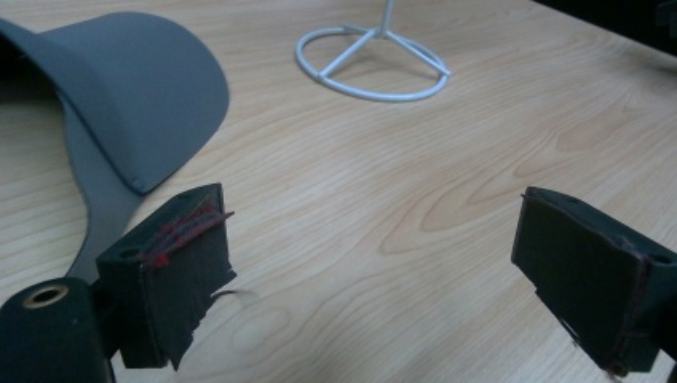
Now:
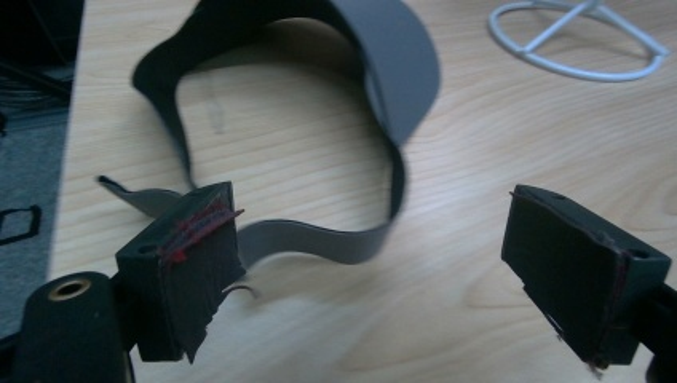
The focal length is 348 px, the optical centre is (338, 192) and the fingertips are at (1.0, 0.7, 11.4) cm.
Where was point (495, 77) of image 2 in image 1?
[288, 104]
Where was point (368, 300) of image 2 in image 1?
out of view
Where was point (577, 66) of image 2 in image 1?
[371, 88]
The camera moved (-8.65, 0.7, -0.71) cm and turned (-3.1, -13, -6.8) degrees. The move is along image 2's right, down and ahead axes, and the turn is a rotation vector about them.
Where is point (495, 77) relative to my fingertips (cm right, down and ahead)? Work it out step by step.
In image 1: (288, 104)
Lens distortion: small
With the camera's turn undone = (288, 104) rotated by (3.1, 13, 6.8) degrees = (379, 83)
Disparity in x = 379 - 495 = -116 px
Pixels from centre = 379 - 338 = 41 px
Depth = (focal length * move right - pixels from centre * move ahead) / disparity = (348 * (-8.65) - 41 * (-0.71)) / (-116) = (-3010.2 - (-29.11)) / (-116) = -2981.09 / (-116) = 25.7 cm
Right of the camera ~ 11.7 cm
Down from the camera ~ -8.6 cm
From the fingertips = (right, down, depth) - fingertips = (11.7, -8.6, 25.7) - (1.0, 0.7, 11.4) = (10.7, -9.3, 14.3) cm
Between the fingers? no
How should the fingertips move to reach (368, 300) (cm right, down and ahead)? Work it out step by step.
In image 1: out of view, so can't triangulate
Depth ~ 14.0 cm
Right of the camera = (x - centre x) * depth / focal length = (368 - 338) * 14.0 / 348 = 1.2 cm
Down from the camera = (y - centre y) * depth / focal length = (300 - 192) * 14.0 / 348 = 4.3 cm
From the fingertips = (right, down, depth) - fingertips = (1.2, 4.3, 14.0) - (1.0, 0.7, 11.4) = (0.2, 3.6, 2.6) cm
Between the fingers? no
